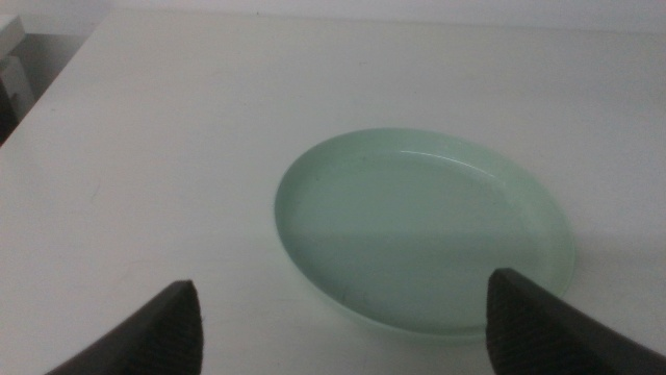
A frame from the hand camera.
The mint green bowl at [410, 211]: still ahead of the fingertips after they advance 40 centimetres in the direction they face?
no

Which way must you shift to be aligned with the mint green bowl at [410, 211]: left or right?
right

